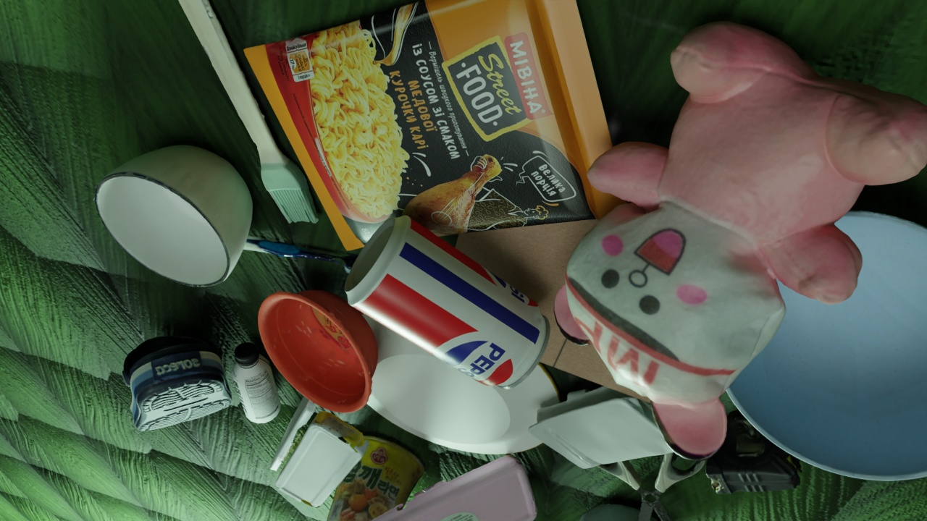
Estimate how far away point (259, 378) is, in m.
0.71
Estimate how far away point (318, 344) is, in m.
0.58
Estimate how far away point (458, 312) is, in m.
0.42
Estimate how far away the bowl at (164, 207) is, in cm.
53.2
